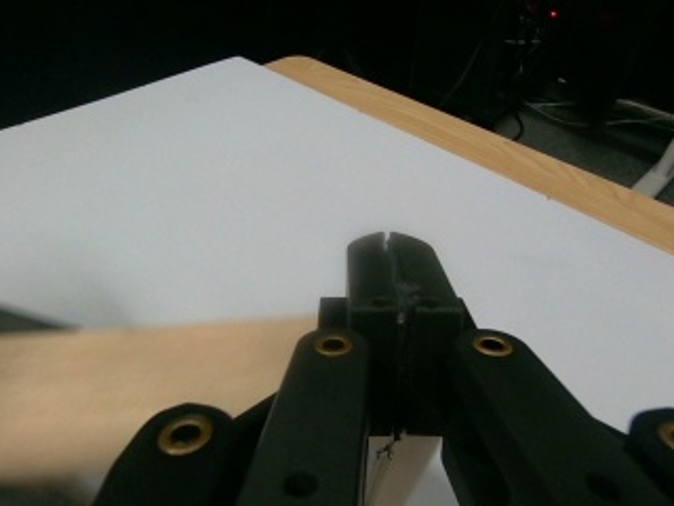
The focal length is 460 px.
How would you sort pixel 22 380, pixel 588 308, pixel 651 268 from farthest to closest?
pixel 651 268
pixel 588 308
pixel 22 380

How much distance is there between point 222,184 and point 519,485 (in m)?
0.343

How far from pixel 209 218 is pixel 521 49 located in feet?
6.113

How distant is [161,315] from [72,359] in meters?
0.174

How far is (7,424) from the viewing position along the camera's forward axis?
0.322 feet

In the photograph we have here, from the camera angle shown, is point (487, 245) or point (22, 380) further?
point (487, 245)

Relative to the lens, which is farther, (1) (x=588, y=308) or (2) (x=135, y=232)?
(2) (x=135, y=232)

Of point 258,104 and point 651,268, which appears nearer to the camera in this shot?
point 651,268

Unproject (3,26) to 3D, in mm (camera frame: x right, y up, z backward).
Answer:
(-466, 317, -638)

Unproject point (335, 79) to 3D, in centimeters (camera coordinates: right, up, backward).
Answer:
(-0.1, 21.3, -56.1)

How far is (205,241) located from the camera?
316 mm

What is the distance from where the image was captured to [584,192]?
0.405 metres

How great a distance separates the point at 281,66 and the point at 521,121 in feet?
4.734

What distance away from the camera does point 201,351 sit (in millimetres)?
92

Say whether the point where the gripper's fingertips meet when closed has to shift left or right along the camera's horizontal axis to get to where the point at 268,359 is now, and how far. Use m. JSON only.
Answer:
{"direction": "left", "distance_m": 0.023}

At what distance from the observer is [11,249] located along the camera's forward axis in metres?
0.306

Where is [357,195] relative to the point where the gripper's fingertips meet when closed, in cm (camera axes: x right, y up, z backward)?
(0.6, 5.2, -24.6)

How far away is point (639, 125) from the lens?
1.748 meters

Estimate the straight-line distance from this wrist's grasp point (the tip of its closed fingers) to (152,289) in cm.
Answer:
21.2

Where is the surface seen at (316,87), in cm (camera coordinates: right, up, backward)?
(-2.3, 19.5, -53.9)

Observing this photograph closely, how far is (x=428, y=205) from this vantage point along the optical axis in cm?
35.2

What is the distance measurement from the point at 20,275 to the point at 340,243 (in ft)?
0.677

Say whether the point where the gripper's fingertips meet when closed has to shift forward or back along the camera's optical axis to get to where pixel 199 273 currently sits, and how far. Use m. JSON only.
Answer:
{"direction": "forward", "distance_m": 0.183}

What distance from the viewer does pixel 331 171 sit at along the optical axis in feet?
1.253

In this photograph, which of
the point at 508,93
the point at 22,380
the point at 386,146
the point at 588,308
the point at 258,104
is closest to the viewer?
the point at 22,380

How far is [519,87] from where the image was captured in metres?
1.800

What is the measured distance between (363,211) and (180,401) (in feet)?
0.887
